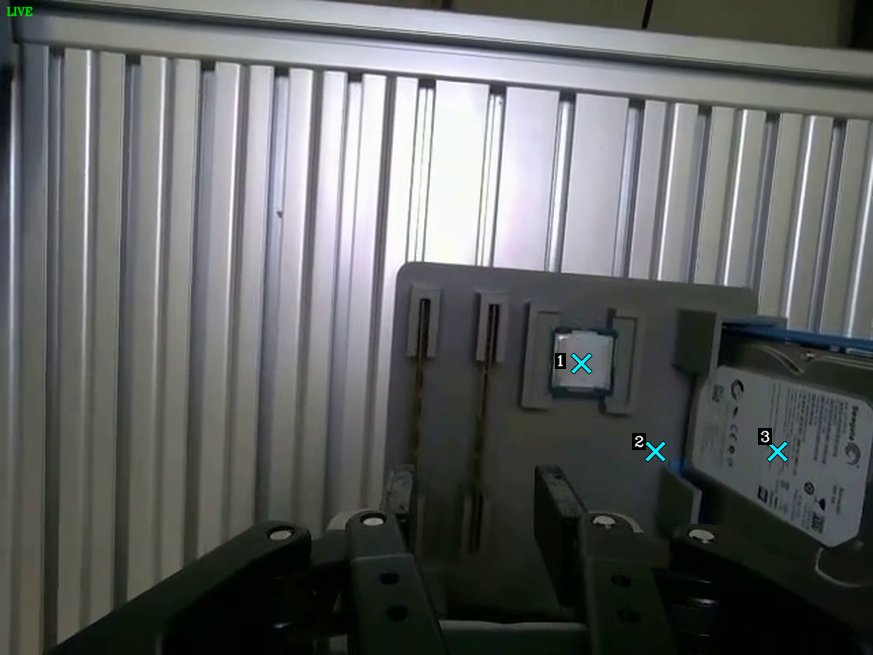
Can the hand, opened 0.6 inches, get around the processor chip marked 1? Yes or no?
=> no
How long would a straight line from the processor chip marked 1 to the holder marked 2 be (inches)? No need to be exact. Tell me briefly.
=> Straight line: 3 inches.
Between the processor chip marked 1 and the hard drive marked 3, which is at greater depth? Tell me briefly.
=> The processor chip, it's more distant.
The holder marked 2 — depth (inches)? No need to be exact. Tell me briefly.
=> Approximately 12 inches.
